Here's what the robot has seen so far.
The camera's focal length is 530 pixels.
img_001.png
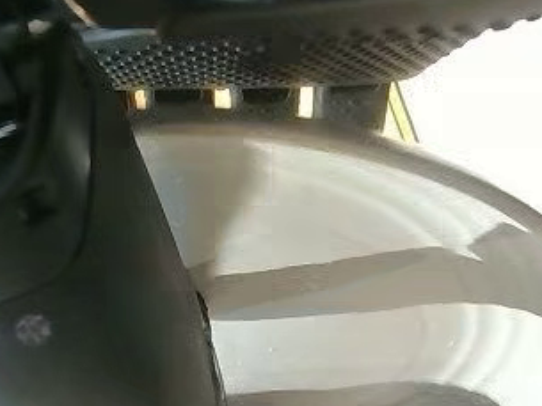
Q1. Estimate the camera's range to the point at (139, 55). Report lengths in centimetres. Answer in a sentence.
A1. From where the picture was taken, the point at (139, 55) is about 7.2 centimetres away.

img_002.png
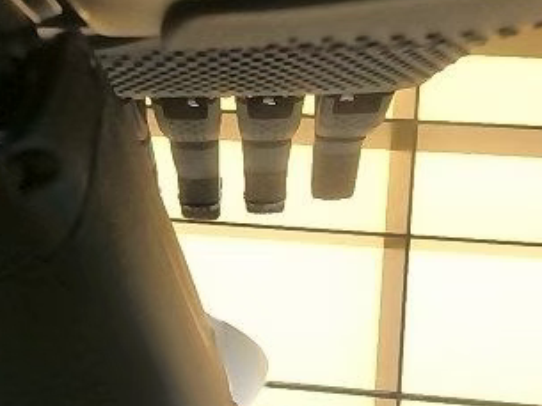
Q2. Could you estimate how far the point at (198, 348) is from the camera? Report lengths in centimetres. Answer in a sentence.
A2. In camera coordinates, the point at (198, 348) has a depth of 7.4 centimetres.

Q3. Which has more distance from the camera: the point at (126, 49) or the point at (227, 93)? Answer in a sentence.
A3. Between the point at (227, 93) and the point at (126, 49), the more distant from the lens is the point at (227, 93).

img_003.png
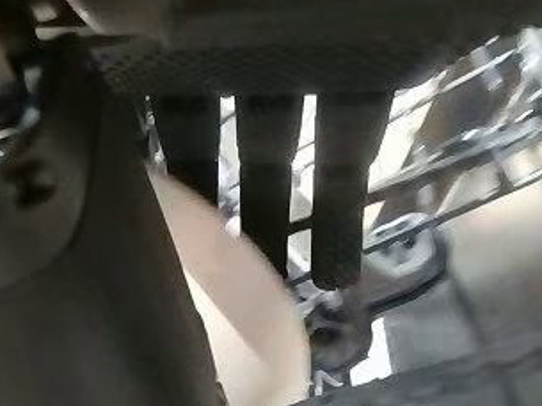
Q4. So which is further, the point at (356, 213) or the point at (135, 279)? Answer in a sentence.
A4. Between the point at (356, 213) and the point at (135, 279), the more distant from the lens is the point at (356, 213).

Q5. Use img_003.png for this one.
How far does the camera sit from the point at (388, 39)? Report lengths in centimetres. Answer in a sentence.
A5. From the look of it, the point at (388, 39) is 7.0 centimetres from the camera.

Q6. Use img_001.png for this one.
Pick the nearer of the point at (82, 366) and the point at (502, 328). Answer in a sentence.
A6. Looking at the point at (82, 366) and the point at (502, 328), what sits nearer the lens is the point at (82, 366).

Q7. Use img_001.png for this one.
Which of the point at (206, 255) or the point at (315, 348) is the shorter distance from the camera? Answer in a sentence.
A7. Looking at the point at (206, 255) and the point at (315, 348), what sits nearer the lens is the point at (206, 255).

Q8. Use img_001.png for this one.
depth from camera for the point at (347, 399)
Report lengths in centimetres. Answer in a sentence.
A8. The camera sees the point at (347, 399) at a depth of 17.1 centimetres.

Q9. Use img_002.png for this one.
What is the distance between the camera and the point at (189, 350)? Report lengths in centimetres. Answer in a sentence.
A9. The point at (189, 350) is at a depth of 7.1 centimetres.

